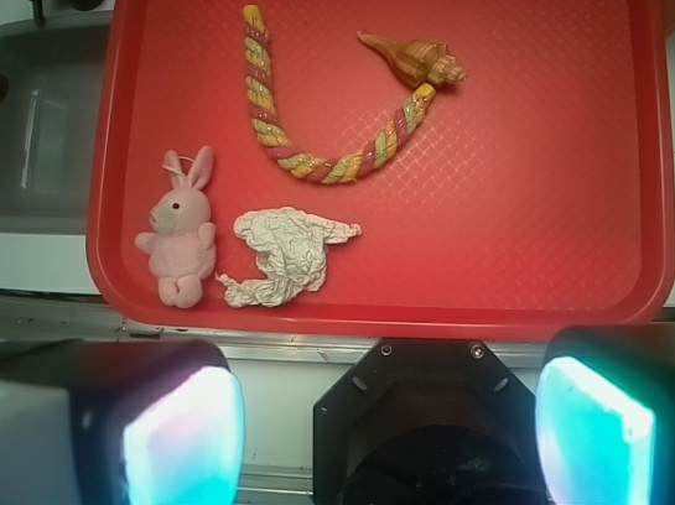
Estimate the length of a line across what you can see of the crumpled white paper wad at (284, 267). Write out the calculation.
Physical size ≈ 6.3 cm
Edge pixels: (274, 306), (300, 211)
Size in pixels = √((300 − 274)² + (306 − 211)²) = 98 px
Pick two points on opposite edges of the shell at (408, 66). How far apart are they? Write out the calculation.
Physical size ≈ 2.9 cm
Edge pixels: (406, 84), (412, 40)
Size in pixels = √((412 − 406)² + (84 − 40)²) = 44 px
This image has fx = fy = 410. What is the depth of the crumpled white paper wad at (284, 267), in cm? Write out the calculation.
Distance from the camera = focal length × physical size ÷ size in pixels = 410 × 6.3 ÷ 98 = 26.4 cm
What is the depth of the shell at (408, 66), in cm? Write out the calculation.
Distance from the camera = focal length × physical size ÷ size in pixels = 410 × 2.9 ÷ 44 = 27.0 cm
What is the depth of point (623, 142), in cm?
29.0
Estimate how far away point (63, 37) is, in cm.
32.5
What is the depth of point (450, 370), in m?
0.259
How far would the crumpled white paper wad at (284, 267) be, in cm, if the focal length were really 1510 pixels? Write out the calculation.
Distance from the camera = focal length × physical size ÷ size in pixels = 1510 × 6.3 ÷ 98 = 97.1 cm
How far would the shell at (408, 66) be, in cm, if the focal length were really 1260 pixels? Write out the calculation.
Distance from the camera = focal length × physical size ÷ size in pixels = 1260 × 2.9 ÷ 44 = 83.0 cm
